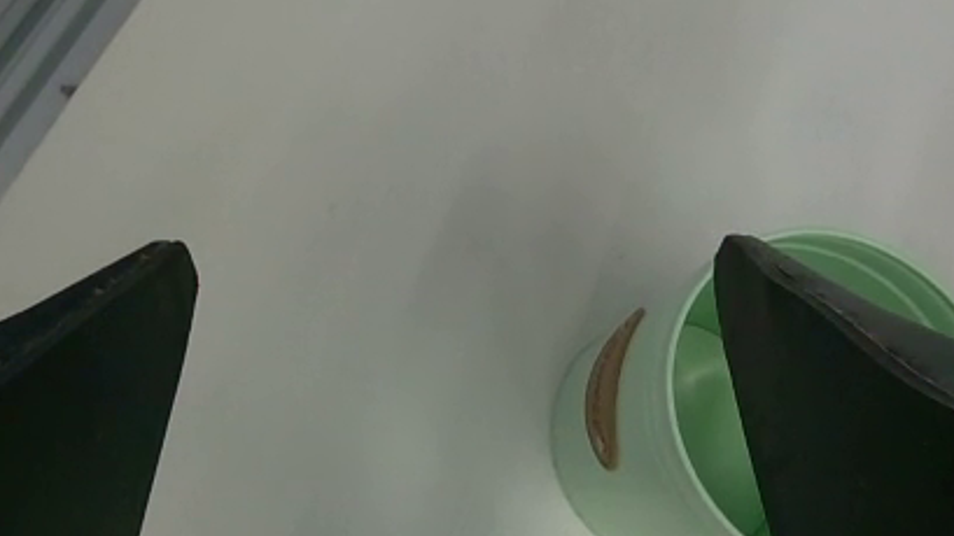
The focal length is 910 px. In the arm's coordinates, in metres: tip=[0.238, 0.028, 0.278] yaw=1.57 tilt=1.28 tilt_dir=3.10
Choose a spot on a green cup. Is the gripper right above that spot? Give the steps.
Green cup: at (714, 425)
Spot straight below the gripper: (381, 434)
Gap right in the picture ≈ 0.139 m
Gap up in the picture ≈ 0.003 m
Picture right, in the arm's axes = (cos(yaw), sin(yaw)) = (cos(1.57), sin(1.57)) = (0.001, 1.000)
Picture up, in the arm's axes = (-sin(yaw), cos(yaw)) = (-1.000, 0.001)
Move = gap right × picture right + gap up × picture up = 0.139 × (0.001, 1.000) + 0.003 × (-1.000, 0.001) = (-0.003, 0.139) m
Target = tip + move = (0.238, 0.028) + (-0.003, 0.139) = (0.235, 0.167) m
Length of the move = √((-0.003)² + 0.139²) = 0.139 m
Lined up (within 0.02 m)? 0.139 ≥ 0.02, so no
